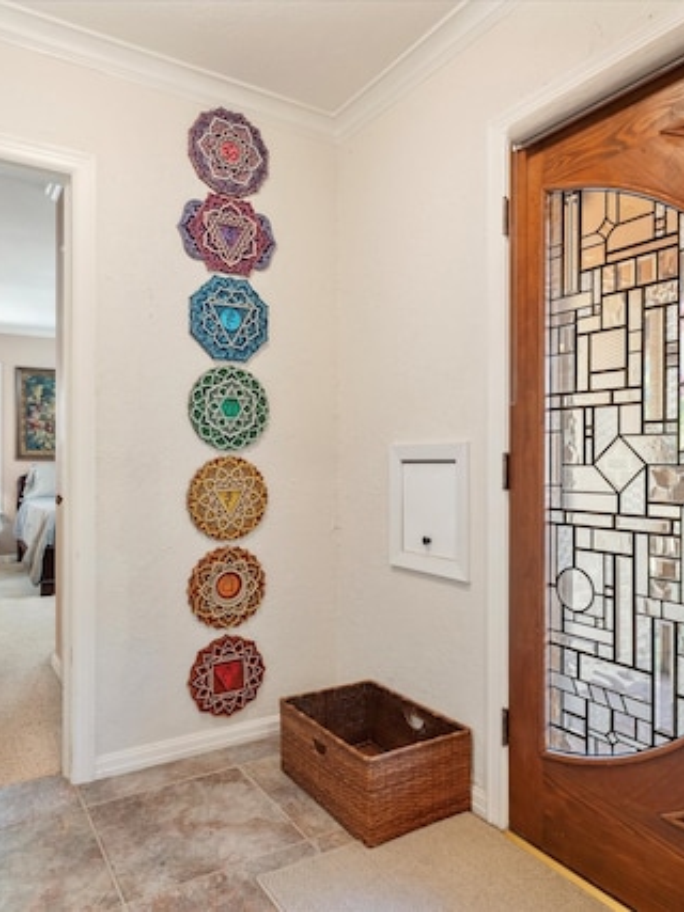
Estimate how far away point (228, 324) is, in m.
2.39
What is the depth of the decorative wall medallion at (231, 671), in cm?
241.6
